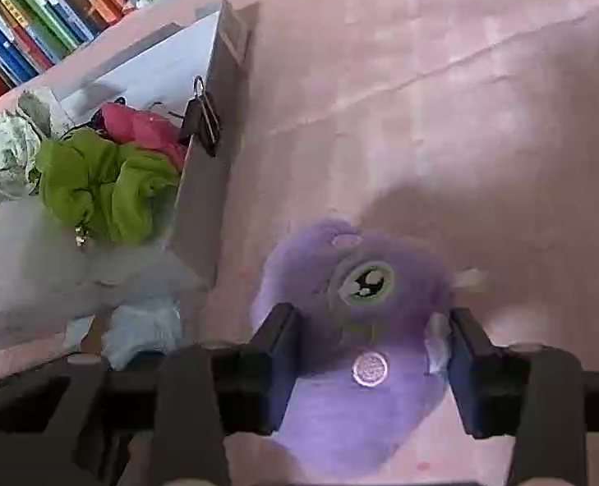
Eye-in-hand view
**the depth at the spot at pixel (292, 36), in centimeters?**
Looks like 39 cm.

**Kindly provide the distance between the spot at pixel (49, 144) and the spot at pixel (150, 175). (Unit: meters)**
About 0.06 m, straight-line.

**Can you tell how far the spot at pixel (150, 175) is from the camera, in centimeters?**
33 cm.

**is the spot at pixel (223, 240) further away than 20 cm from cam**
Yes.

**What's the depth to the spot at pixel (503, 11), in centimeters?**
It's 30 cm away.

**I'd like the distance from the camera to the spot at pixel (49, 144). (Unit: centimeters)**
Roughly 33 cm from the viewpoint.

